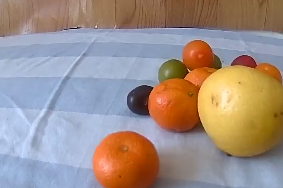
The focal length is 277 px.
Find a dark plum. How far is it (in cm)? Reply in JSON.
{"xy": [139, 99], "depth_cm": 21.6}
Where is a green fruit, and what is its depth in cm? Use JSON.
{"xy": [172, 69], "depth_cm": 24.5}
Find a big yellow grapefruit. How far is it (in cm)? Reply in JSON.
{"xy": [244, 110], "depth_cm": 15.1}
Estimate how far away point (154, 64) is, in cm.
30.4
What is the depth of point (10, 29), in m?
0.46
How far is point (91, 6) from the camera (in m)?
0.45
